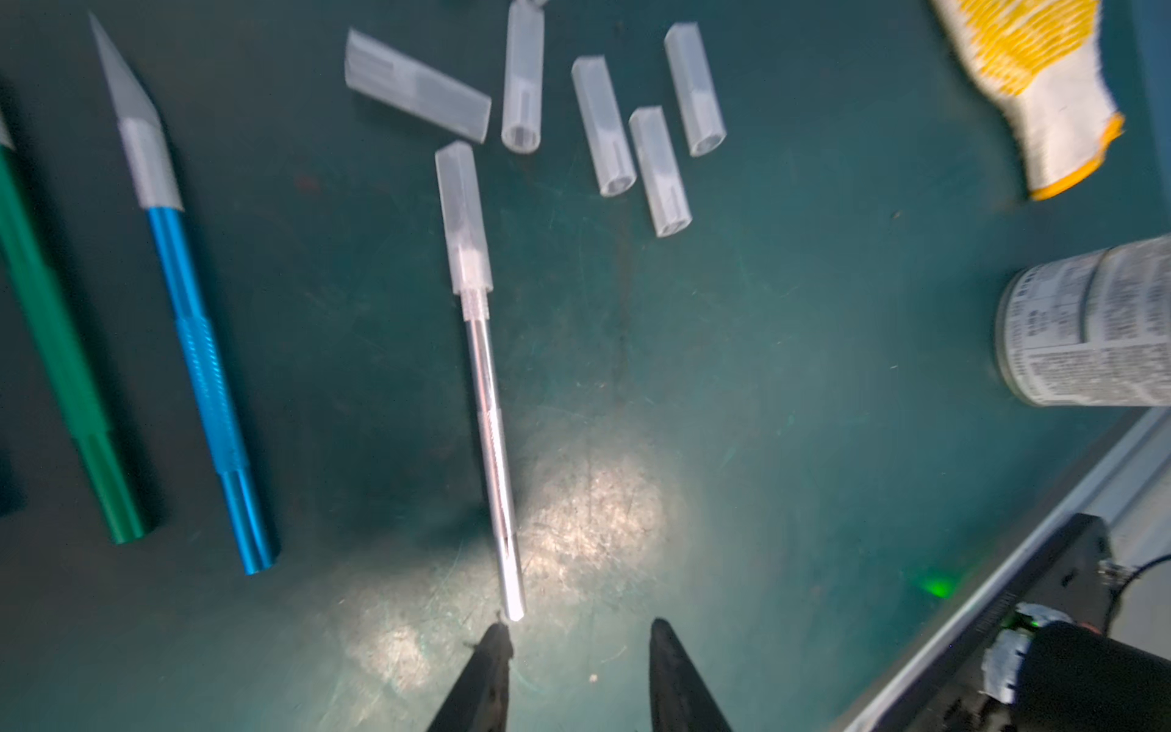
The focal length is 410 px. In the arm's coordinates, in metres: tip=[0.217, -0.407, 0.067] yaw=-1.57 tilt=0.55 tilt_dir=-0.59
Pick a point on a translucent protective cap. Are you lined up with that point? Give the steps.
Translucent protective cap: pixel (453, 158)
Where the gripper would land: (532, 537)
Gap right in the image ≈ -0.026 m
Gap up in the image ≈ 0.115 m
Image right, in the arm's axes = (cos(yaw), sin(yaw)) = (cos(-1.57), sin(-1.57)) = (0.001, -1.000)
Image up, in the arm's axes = (-sin(yaw), cos(yaw)) = (1.000, 0.001)
Move = gap right × image right + gap up × image up = -0.026 × (0.001, -1.000) + 0.115 × (1.000, 0.001) = (0.115, 0.026) m
Goal = tip + move = (0.217, -0.407) + (0.115, 0.026) = (0.332, -0.381) m
Length of the move = √(0.115² + 0.026²) = 0.118 m
Lined up (within 0.02 m)? 0.118 ≥ 0.02, so no
